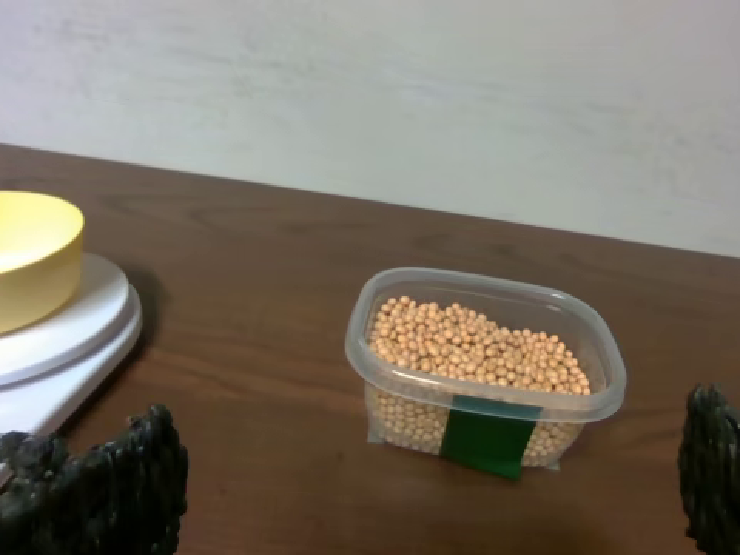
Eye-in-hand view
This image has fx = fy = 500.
A crop window starts centred on the image; to move it farther from the pale yellow-green bowl at (5, 232), should it slide right or left?
right
Swinging the camera right or left would put the pale yellow-green bowl at (5, 232) farther from the centre of view. Which is it?
right
